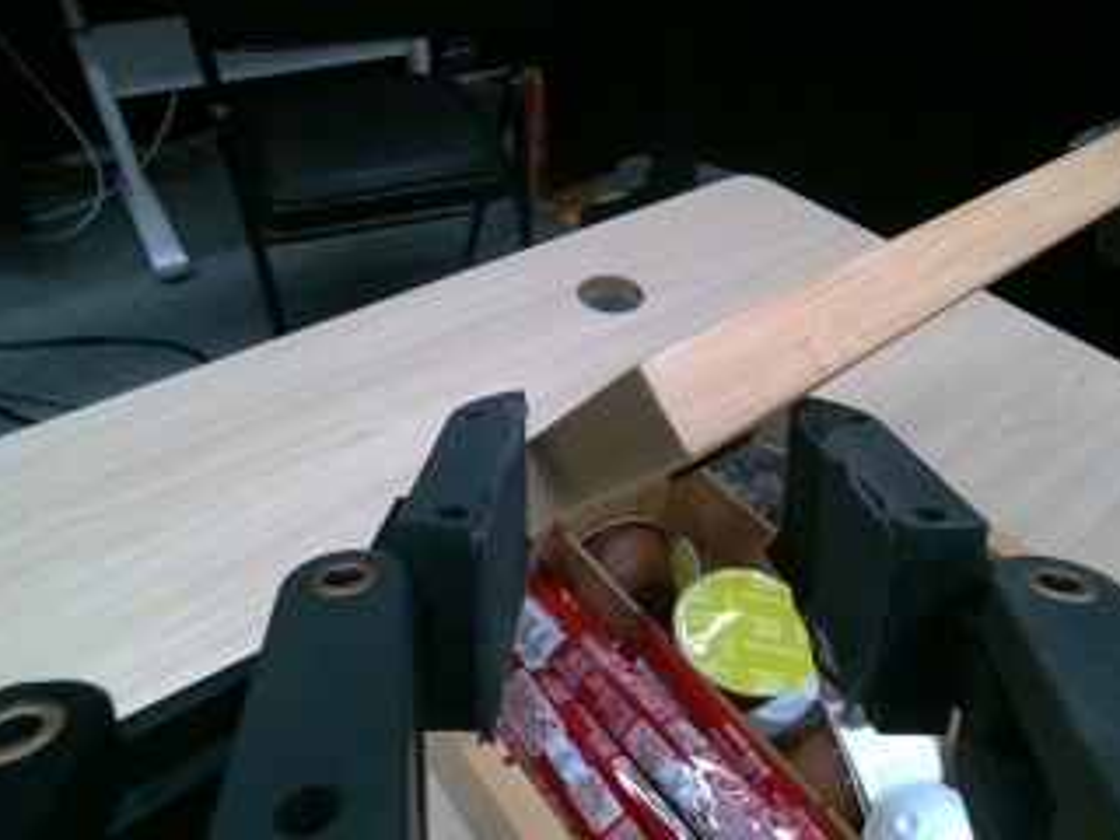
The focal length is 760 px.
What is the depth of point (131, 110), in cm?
191.0
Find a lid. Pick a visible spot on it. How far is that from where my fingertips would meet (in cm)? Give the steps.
Where the fingertips would meet: pixel (659, 470), depth ≈ 11.4 cm
Lid: pixel (736, 621), depth ≈ 27.6 cm
Ahead = object depth − fingertip depth = 27.6 − 11.4 = 16.2 cm
Right of the fingertips ≈ 4.2 cm
Down from the fingertips ≈ 6.5 cm
Distance = √(ahead² + right² + down²) = √(16.2² + 4.2² + 6.5²) = 18.0 cm
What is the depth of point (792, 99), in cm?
150.7
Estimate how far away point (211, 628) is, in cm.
34.4
